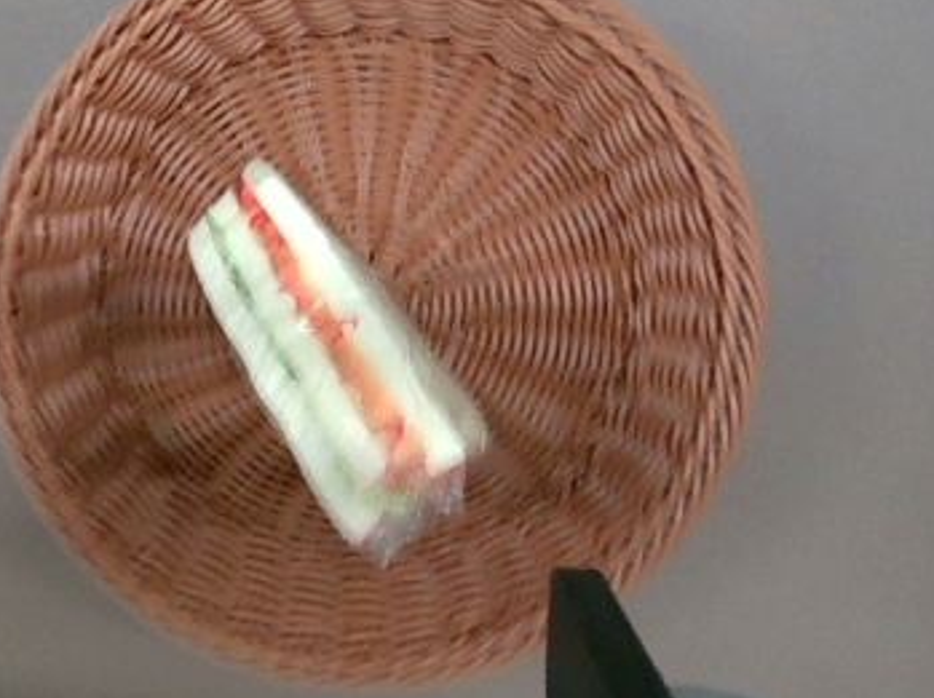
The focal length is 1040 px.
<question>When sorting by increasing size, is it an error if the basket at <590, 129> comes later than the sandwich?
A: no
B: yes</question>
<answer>A</answer>
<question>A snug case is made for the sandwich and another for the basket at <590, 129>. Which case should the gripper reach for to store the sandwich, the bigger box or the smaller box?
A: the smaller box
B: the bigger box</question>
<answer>A</answer>
